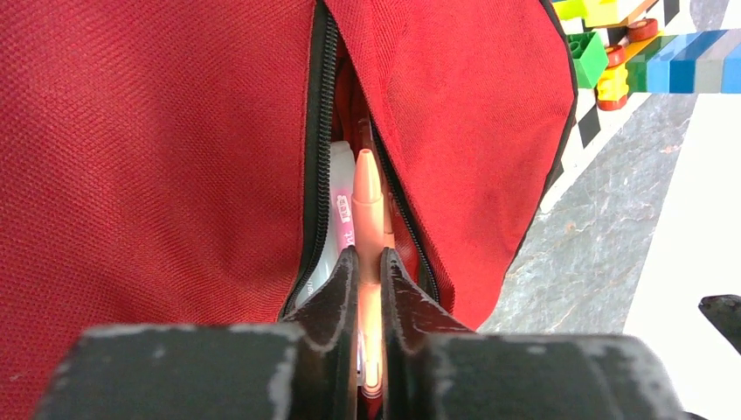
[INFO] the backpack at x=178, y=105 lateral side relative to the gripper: Left.
